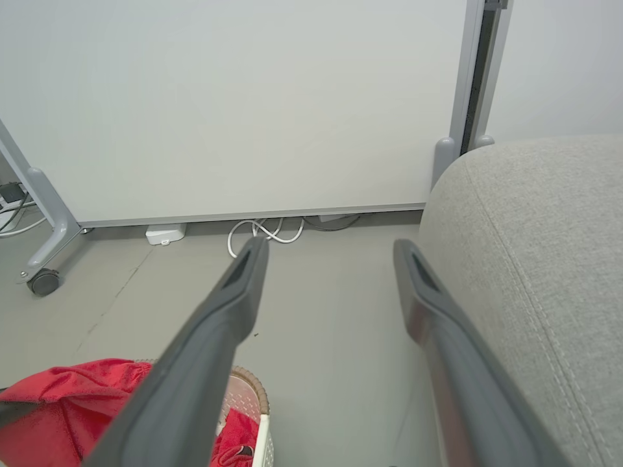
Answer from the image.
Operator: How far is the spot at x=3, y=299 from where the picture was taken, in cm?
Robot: Close to 78.4 centimeters.
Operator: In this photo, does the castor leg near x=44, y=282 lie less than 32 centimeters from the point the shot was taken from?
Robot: No
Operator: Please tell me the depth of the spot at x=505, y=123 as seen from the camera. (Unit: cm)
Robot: It's about 61.2 centimeters away.
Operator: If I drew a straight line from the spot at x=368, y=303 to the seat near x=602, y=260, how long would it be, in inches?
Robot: approx 18.2 inches
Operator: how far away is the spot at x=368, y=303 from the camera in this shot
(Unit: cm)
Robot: Looks like 63.7 centimeters.
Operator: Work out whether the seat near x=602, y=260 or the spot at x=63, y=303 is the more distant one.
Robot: The spot at x=63, y=303 sits farther back.
